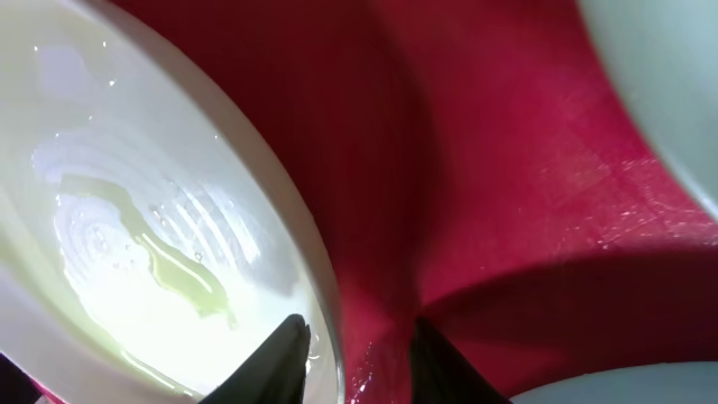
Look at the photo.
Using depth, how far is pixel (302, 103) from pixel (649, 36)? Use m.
approx. 0.063 m

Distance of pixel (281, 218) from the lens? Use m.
approx. 0.088 m

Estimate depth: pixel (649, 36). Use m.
approx. 0.053 m

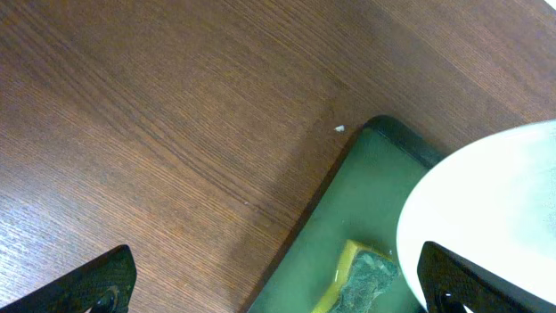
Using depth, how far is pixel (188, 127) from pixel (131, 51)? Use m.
approx. 0.092 m

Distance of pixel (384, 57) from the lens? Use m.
approx. 0.328 m

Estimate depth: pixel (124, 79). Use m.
approx. 0.282 m

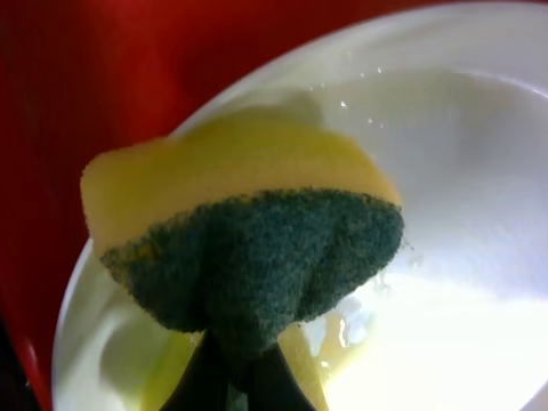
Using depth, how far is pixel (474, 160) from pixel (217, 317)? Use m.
approx. 0.079 m

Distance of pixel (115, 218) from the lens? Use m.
approx. 0.074 m

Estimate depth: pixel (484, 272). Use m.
approx. 0.118 m

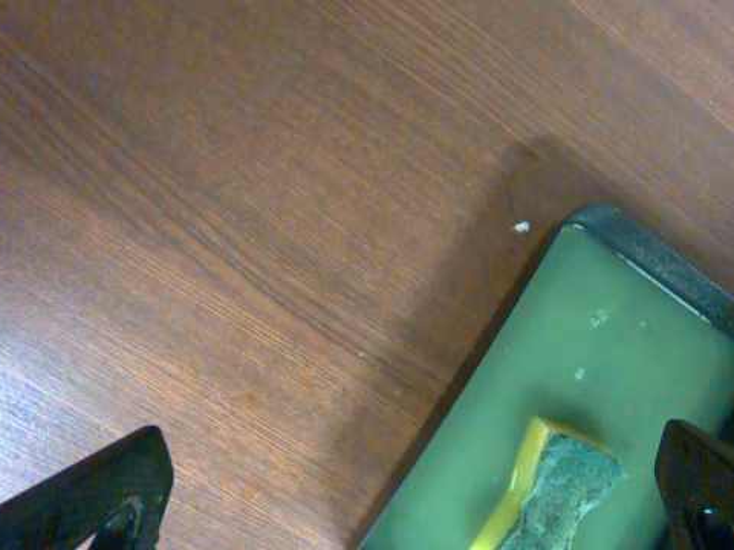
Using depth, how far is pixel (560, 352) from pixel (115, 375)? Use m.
approx. 0.263 m

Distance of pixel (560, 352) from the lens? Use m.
approx. 0.304 m

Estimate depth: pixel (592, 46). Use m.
approx. 0.315 m

